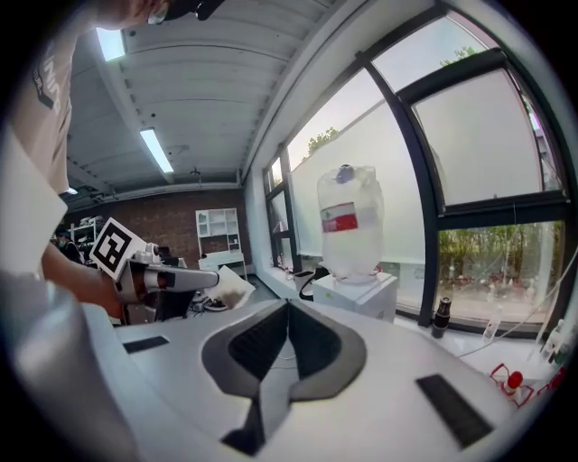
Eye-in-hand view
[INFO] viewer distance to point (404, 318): 0.71 m.
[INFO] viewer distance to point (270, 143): 2.04 m.
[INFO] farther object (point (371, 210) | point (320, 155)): Point (320, 155).
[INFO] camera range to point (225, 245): 3.33 m.
